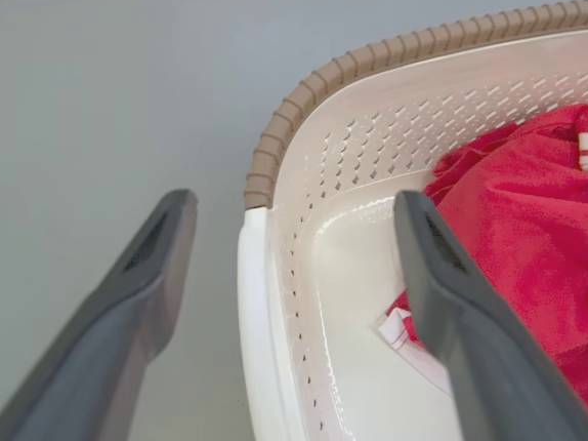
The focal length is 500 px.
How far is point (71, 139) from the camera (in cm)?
32.7
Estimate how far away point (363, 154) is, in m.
0.271
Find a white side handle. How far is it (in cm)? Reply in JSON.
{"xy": [266, 352], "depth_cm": 15.2}
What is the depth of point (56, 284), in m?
0.304
